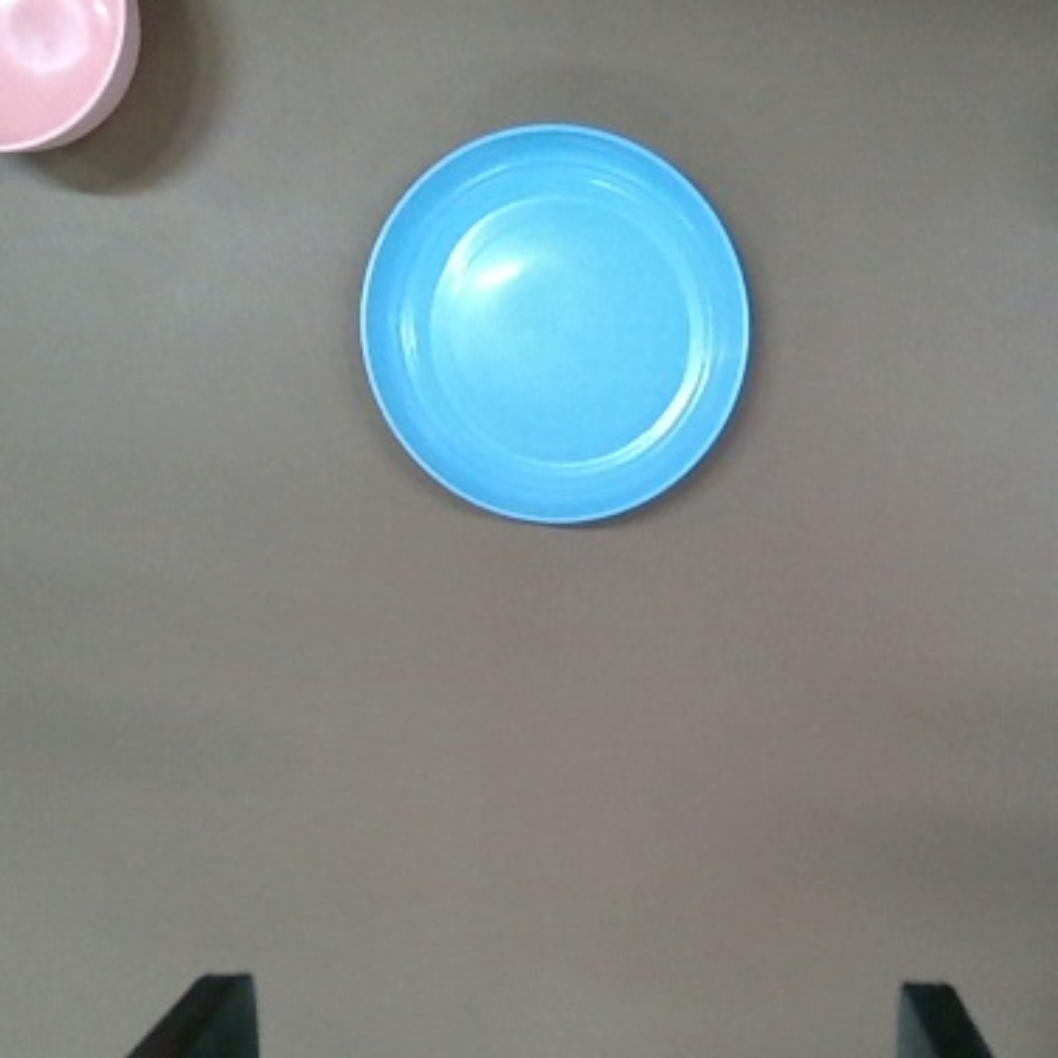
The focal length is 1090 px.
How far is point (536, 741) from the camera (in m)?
0.62
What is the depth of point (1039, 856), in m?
0.63
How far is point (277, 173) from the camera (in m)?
0.56
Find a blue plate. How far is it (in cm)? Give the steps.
Location: (555, 322)
Opposite edges: (555, 125), (555, 524)
Size in pixels = 524 − 125 = 399 px
Real size ≈ 20.2 cm
Distance = focal length × real size ÷ size in pixels = 1090 × 20.2 ÷ 399 = 55.2 cm
